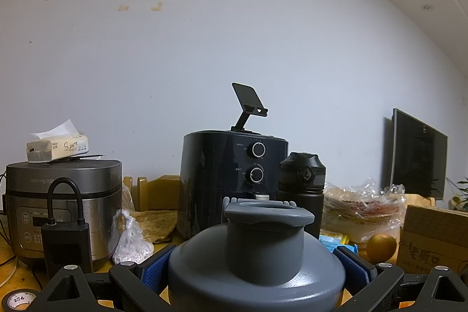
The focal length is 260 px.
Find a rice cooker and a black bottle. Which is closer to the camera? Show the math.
Rice cooker: pixel (97, 179), depth ≈ 39.4 cm
Black bottle: pixel (302, 171), depth ≈ 35.4 cm
Comparison: 35.4 < 39.4
Closer: black bottle
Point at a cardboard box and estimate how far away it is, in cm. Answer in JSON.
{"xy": [451, 239], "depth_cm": 39.9}
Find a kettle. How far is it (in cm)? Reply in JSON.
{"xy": [252, 267], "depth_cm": 8.8}
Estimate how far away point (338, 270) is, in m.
0.10
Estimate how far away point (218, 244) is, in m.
0.10
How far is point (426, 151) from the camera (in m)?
1.57
